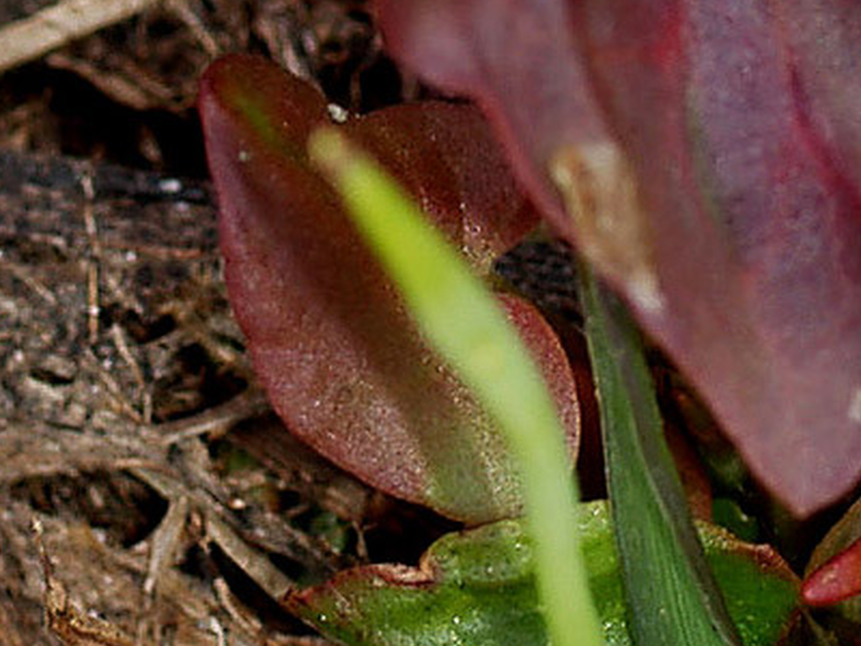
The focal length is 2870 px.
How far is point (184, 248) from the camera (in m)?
0.235
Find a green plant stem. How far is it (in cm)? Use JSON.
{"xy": [545, 520], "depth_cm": 15.0}
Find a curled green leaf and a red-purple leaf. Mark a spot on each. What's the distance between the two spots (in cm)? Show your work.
Curled green leaf: at (504, 610), depth ≈ 19.9 cm
Red-purple leaf: at (349, 298), depth ≈ 19.3 cm
Difference in the image plane ≈ 2.4 cm
Depth difference = 19.9 − 19.3 = 0.6 cm
Total distance = √(difference in the image plane² + depth difference²) = √(2.4² + 0.6²) = 2.5 cm
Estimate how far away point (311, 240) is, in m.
0.191
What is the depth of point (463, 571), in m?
0.198
